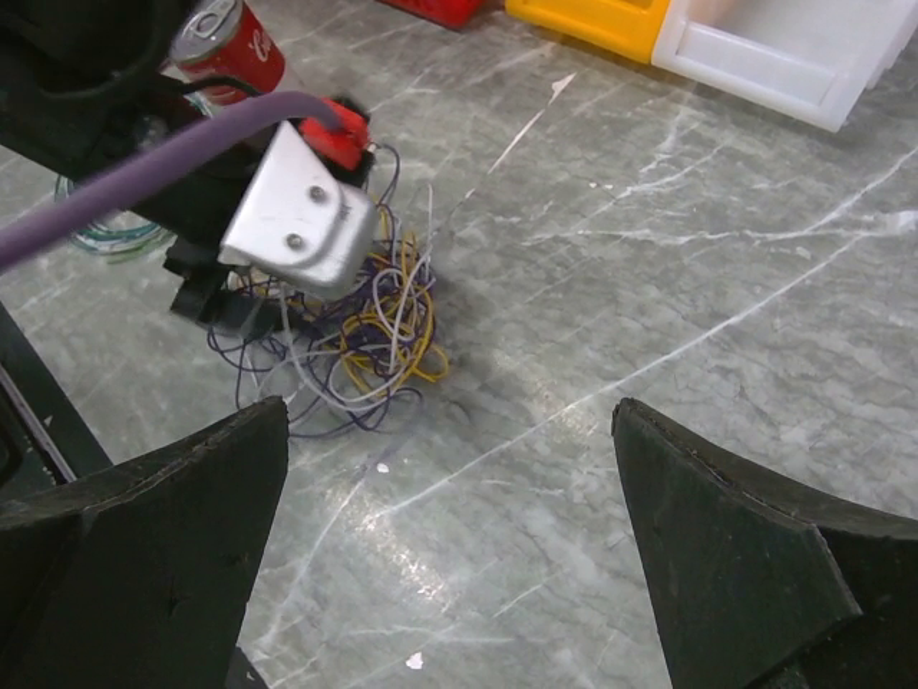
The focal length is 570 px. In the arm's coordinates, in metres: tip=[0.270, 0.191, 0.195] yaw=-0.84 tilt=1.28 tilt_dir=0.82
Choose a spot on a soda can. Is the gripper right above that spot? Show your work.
Soda can: pixel (231, 43)
Where the gripper would land: (554, 496)
Offset right in the picture ~ -0.186 m
Offset up in the picture ~ 0.284 m
Picture right, in the arm's axes = (cos(yaw), sin(yaw)) = (cos(-0.84), sin(-0.84)) = (0.667, -0.745)
Picture up, in the arm's axes = (-sin(yaw), cos(yaw)) = (0.745, 0.667)
Move = offset right * picture right + offset up * picture up = -0.186 * (0.667, -0.745) + 0.284 * (0.745, 0.667) = (0.088, 0.328) m
New position = tip + move = (0.270, 0.191) + (0.088, 0.328) = (0.358, 0.519) m
Length of the move = sqrt(0.088**2 + 0.328**2) = 0.340 m
Lined up (within 0.02 m)? 0.340 >= 0.02, so no
